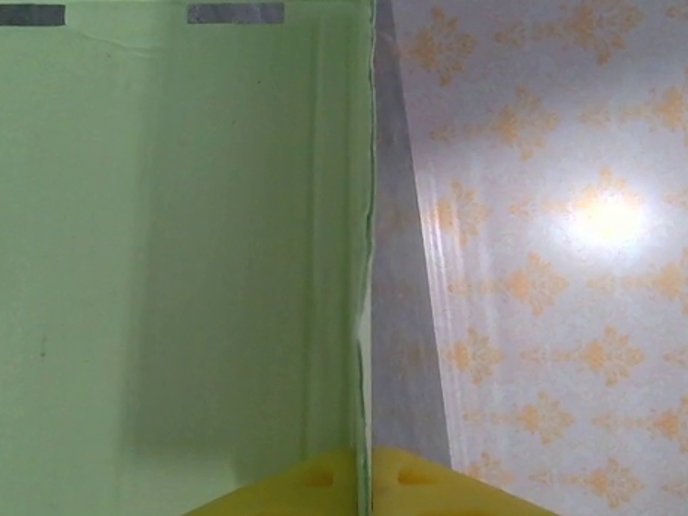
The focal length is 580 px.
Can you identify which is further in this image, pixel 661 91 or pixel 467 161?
pixel 467 161

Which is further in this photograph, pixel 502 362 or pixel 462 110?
pixel 502 362

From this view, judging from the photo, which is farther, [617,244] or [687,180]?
[617,244]

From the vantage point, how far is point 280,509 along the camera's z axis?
2.85 inches

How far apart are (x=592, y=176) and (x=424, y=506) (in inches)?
17.80

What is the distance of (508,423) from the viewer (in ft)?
1.88

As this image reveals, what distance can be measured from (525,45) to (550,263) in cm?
18.5

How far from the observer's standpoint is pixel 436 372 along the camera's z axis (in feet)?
1.84

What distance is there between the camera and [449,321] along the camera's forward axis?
1.829 feet

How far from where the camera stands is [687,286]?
47.1cm

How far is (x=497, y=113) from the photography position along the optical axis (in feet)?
1.57

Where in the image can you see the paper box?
(107,277)

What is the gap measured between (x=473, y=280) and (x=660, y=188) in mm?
174

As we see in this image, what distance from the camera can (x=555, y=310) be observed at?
518mm

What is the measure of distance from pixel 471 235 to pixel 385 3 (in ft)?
0.69

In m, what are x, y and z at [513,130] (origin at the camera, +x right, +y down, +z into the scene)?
(0.141, -0.106, 0.477)

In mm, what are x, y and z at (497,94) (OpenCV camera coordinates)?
(126, -134, 472)

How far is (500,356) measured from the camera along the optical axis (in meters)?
0.55
